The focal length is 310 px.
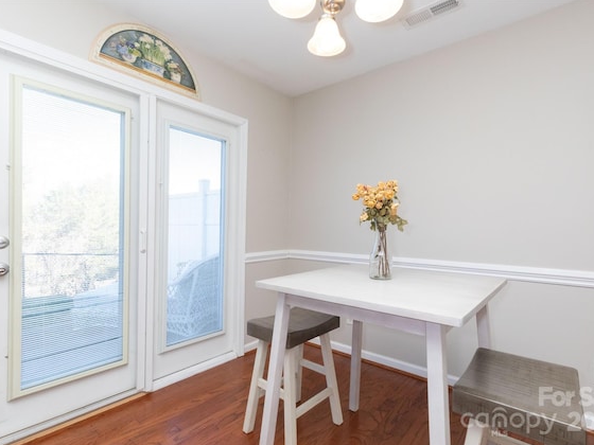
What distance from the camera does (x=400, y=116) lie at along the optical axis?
240 cm

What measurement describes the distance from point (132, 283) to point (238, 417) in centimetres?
107

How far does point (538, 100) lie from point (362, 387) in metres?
2.15

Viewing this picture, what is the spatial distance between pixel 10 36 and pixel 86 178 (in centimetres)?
73

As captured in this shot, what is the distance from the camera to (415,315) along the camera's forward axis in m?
1.00

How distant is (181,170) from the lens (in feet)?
7.62

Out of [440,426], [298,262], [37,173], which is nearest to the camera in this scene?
[440,426]

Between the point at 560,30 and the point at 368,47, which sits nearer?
the point at 560,30

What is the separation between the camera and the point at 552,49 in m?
1.78

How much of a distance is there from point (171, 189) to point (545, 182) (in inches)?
95.0

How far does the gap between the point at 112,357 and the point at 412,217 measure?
2.22 meters

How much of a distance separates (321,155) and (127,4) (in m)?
1.73

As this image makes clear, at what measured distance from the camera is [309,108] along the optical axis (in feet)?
9.89

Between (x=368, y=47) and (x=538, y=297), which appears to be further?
(x=368, y=47)

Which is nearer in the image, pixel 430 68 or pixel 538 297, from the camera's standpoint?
pixel 538 297

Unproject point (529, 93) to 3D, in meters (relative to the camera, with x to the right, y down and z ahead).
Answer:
(1.42, -0.79, 1.85)

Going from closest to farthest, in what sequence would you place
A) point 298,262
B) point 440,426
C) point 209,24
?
point 440,426 < point 209,24 < point 298,262

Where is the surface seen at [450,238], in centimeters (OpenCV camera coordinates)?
(108, 12, 215)

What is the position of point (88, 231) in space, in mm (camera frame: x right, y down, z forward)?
(-1224, 53, 1886)

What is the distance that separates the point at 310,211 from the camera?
297cm

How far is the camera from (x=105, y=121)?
6.42 ft

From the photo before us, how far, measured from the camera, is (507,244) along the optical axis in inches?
75.6

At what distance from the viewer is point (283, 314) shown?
1.41m
